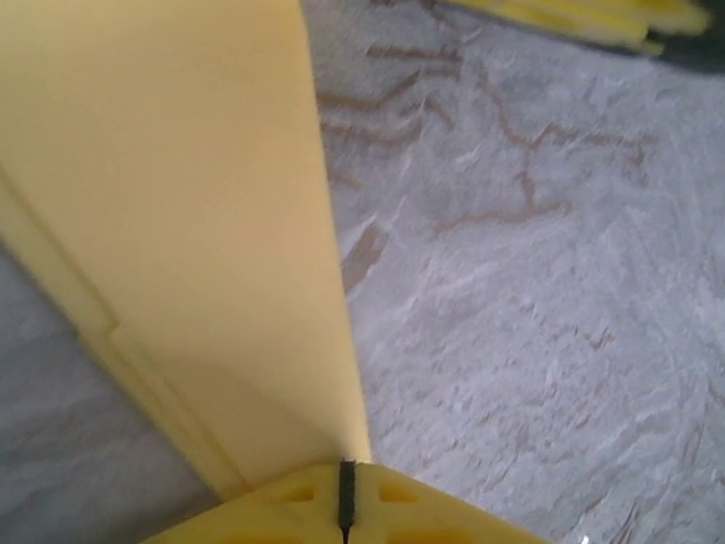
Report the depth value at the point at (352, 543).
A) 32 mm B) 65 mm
B
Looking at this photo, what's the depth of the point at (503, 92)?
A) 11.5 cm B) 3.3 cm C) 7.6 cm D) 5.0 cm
A
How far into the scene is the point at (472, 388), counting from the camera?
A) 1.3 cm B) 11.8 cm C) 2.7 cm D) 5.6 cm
B
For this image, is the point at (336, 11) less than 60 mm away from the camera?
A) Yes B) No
B
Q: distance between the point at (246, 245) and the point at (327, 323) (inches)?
0.8 in.
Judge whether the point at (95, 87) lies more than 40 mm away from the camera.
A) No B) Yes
B
